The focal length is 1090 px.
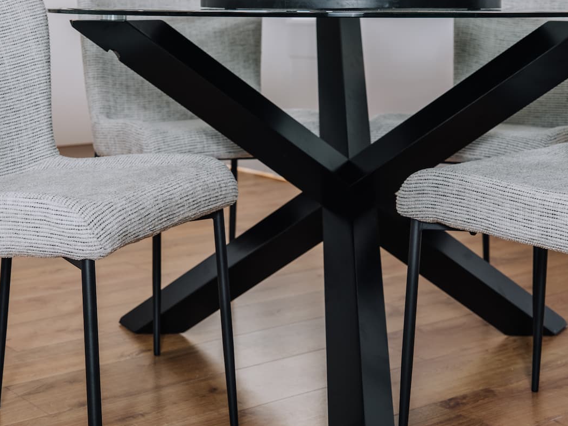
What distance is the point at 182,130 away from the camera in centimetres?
259

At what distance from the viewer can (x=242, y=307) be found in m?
2.78

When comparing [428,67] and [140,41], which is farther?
[428,67]

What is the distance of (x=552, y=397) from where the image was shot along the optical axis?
213 cm

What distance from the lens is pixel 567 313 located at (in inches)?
107

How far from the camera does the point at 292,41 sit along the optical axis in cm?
462

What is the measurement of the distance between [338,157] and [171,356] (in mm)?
680

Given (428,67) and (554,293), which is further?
(428,67)

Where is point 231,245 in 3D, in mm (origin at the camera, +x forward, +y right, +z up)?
(2430, -118, -72)

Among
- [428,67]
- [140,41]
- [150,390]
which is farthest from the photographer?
[428,67]

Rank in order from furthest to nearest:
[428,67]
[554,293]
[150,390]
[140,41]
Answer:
1. [428,67]
2. [554,293]
3. [150,390]
4. [140,41]

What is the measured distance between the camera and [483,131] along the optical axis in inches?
69.6

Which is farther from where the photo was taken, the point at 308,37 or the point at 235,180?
the point at 308,37

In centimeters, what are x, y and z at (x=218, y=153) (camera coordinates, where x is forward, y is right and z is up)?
(255, -15, 14)

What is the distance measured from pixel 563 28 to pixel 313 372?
0.94 metres

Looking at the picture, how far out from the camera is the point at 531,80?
168 centimetres

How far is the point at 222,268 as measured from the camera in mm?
1861

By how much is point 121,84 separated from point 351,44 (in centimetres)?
75

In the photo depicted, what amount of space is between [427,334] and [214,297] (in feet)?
1.65

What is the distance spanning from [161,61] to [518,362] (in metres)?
1.07

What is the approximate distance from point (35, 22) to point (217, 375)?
80 centimetres

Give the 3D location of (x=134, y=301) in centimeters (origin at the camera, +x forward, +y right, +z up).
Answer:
(282, -39, -23)

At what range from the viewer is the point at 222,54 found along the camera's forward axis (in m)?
2.91
